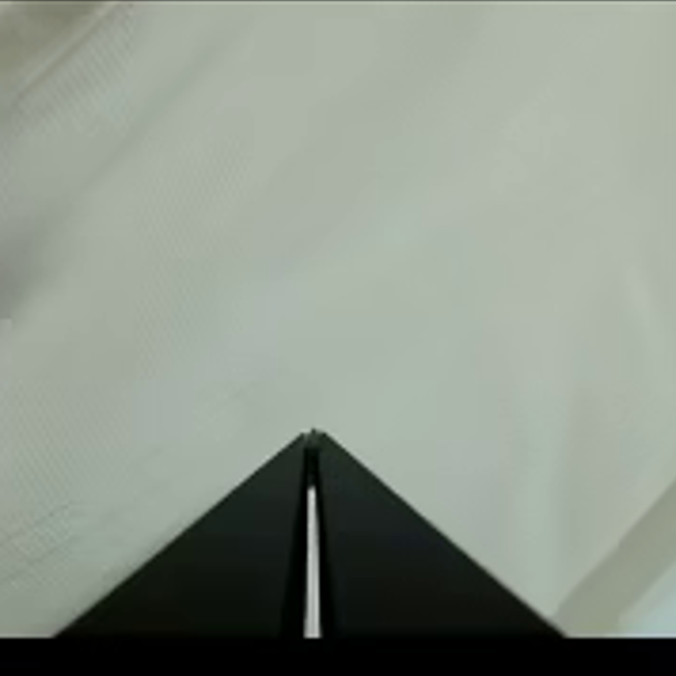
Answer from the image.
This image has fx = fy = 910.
Tell me: the surface at (457, 423) or the surface at (66, 225), which is nearer the camera?
[a] the surface at (66, 225)
[b] the surface at (457, 423)
a
The surface at (180, 450) — depth?
[a] 25.7 cm
[b] 139.1 cm
[c] 45.1 cm
[d] 79.2 cm
a
What's the distance to the surface at (594, 225) from the camera position?
[a] 18.6 cm
[b] 54.4 cm
[c] 31.8 cm
c
Compute the depth of the surface at (150, 237) in camera coordinates.
[a] 24.9 cm
[b] 16.3 cm
a
Tell me: the surface at (598, 184) or the surface at (195, 252), which is nearer the camera?
[a] the surface at (195, 252)
[b] the surface at (598, 184)
a
